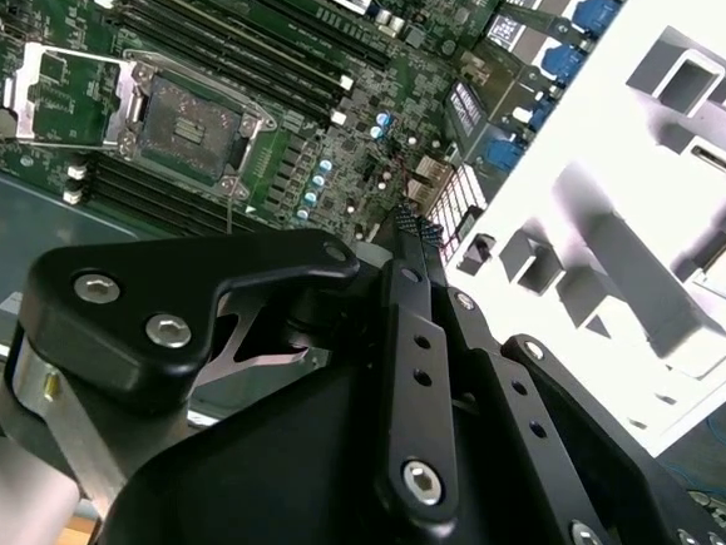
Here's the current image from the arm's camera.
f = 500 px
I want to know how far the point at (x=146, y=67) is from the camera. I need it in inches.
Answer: around 12.1 inches
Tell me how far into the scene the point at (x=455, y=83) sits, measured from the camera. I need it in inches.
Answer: around 12.1 inches
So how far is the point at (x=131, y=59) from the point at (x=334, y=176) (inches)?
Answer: around 5.7 inches
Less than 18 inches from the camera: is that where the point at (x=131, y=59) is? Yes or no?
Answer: yes
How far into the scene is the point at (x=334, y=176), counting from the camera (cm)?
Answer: around 34.6 centimetres
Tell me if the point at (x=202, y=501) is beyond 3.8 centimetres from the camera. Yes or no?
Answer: yes
